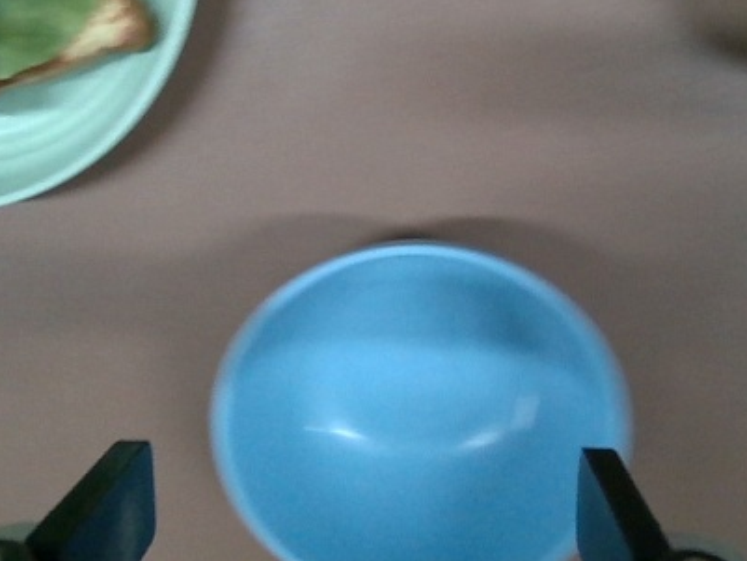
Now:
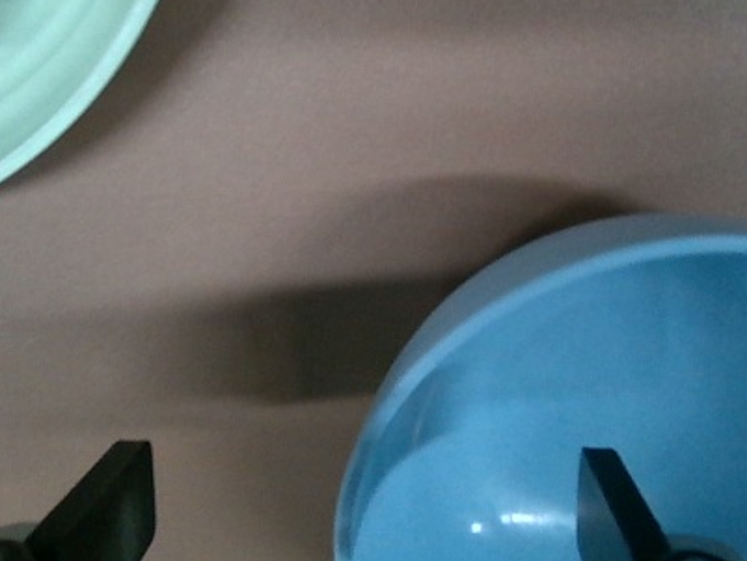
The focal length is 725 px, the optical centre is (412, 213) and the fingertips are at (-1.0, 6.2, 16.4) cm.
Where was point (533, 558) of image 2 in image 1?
[347, 461]
